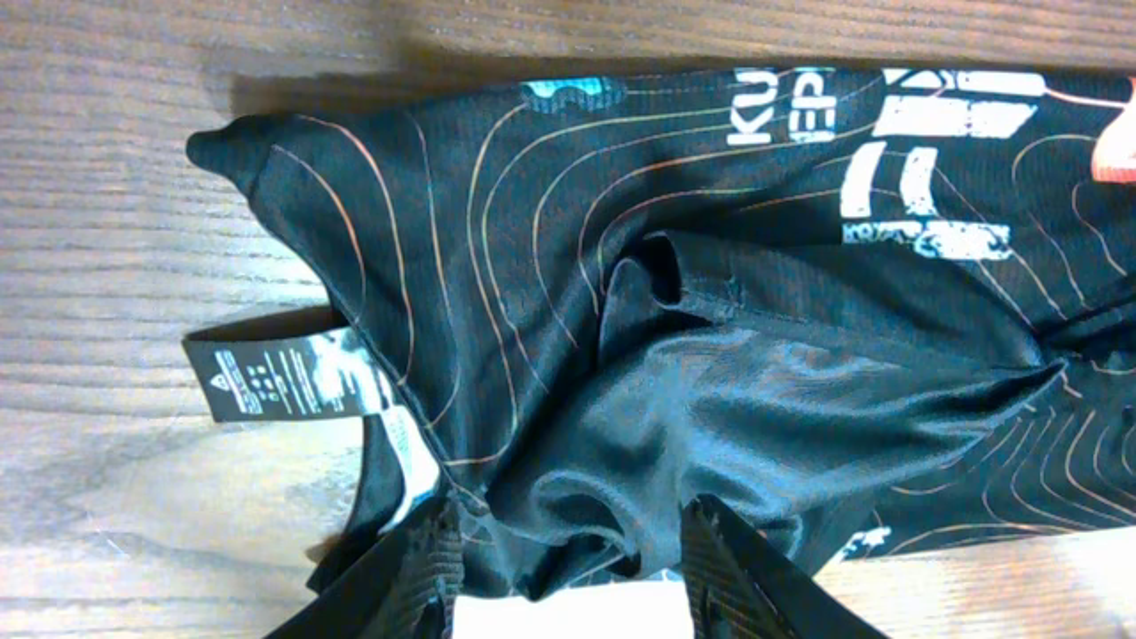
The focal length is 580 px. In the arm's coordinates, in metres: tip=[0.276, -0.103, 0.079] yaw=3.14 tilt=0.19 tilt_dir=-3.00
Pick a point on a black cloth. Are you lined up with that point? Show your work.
Black cloth: pixel (748, 284)
Where the gripper would land: (522, 340)
Gap right in the picture ≈ 0.057 m
Gap up in the picture ≈ 0.017 m
Picture right, in the arm's axes = (cos(yaw), sin(yaw)) = (cos(3.14), sin(3.14)) = (-1.000, 0.002)
Picture up, in the arm's axes = (-sin(yaw), cos(yaw)) = (-0.002, -1.000)
Move = gap right × picture right + gap up × picture up = 0.057 × (-1.000, 0.002) + 0.017 × (-0.002, -1.000) = (-0.057, -0.017) m
Goal = tip + move = (0.276, -0.103) + (-0.057, -0.017) = (0.219, -0.120) m
Distance to move = √((-0.057)² + (-0.017)²) = 0.059 m
Lined up (within 0.02 m)? 0.059 ≥ 0.02, so no
